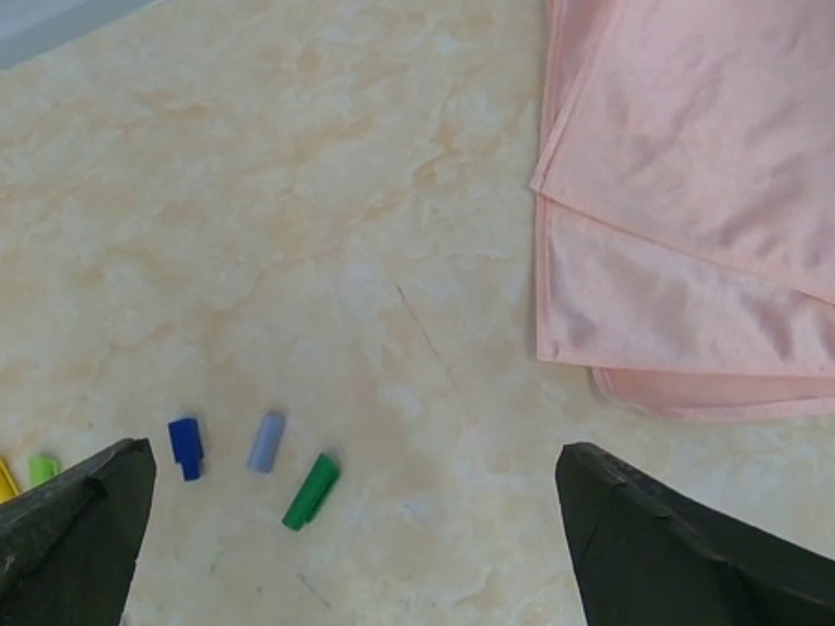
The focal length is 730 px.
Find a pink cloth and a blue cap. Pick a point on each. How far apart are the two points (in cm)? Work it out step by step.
Pink cloth: pixel (752, 180), depth ≈ 37.3 cm
Blue cap: pixel (267, 443), depth ≈ 38.9 cm
Offset across the image ≈ 28.8 cm
Depth offset = 38.9 − 37.3 = 1.6 cm
Straight-line distance = √(offset across the image² + depth offset²) = √(28.8² + 1.6²) = 28.8 cm
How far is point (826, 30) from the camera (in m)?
0.381
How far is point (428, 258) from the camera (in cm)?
39.9
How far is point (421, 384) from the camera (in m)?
0.388
